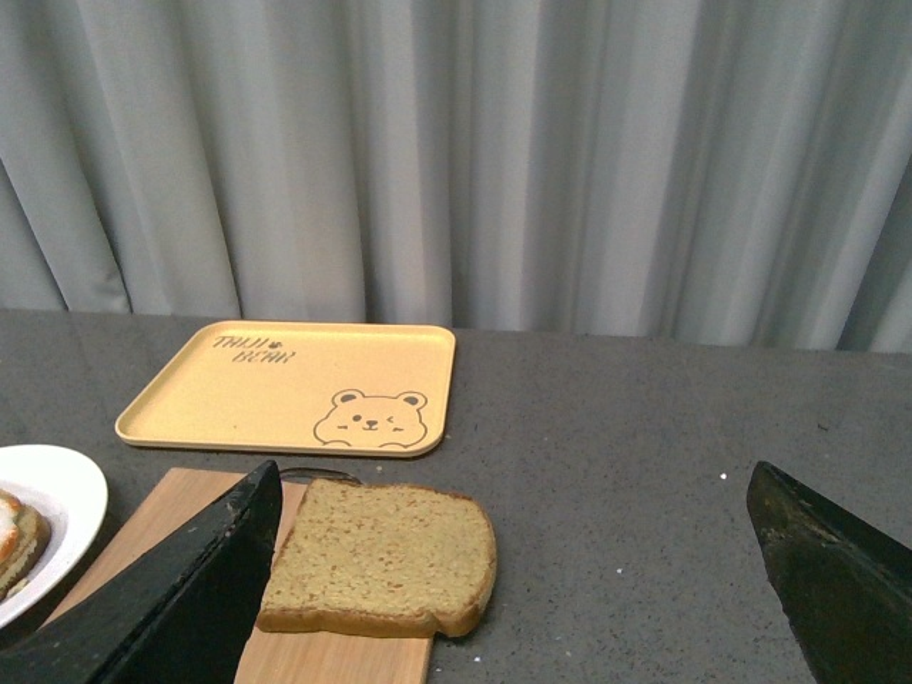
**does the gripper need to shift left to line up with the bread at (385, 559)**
yes

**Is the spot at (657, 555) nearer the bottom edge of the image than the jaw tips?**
yes

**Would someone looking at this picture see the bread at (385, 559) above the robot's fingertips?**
no

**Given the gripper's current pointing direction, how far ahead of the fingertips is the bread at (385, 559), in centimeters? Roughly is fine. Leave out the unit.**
18

